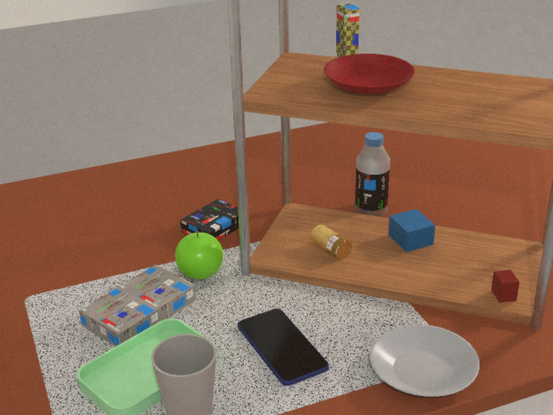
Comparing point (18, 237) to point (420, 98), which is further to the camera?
point (18, 237)

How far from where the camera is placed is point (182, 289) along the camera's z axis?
122.8cm

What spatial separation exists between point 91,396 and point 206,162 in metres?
0.660

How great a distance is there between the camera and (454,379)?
3.556ft

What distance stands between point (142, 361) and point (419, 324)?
14.98 inches

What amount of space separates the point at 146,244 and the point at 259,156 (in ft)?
1.168

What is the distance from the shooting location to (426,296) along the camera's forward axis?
48.18 inches

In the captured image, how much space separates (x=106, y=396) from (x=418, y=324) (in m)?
0.427

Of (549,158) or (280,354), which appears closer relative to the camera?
(280,354)

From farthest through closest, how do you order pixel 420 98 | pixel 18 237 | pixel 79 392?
pixel 18 237 > pixel 420 98 > pixel 79 392

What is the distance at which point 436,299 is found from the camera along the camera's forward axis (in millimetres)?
1217

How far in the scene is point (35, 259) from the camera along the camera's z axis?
1353 mm

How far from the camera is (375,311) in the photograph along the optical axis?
122.0 centimetres

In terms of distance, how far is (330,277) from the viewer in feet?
4.164

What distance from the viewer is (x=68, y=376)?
1114mm

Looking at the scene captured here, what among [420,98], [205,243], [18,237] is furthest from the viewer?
[18,237]

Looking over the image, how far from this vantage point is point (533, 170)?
5.176ft

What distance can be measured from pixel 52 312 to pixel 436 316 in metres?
0.559

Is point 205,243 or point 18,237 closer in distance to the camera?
point 205,243

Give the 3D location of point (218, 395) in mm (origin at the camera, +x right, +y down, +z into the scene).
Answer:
(-75, 240, 1077)

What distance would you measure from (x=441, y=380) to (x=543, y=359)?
0.151m

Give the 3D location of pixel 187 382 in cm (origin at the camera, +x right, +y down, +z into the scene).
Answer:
(-10.3, 20.2, 97.2)

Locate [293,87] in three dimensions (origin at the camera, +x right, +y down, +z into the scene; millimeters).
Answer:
(24, -170, 1198)
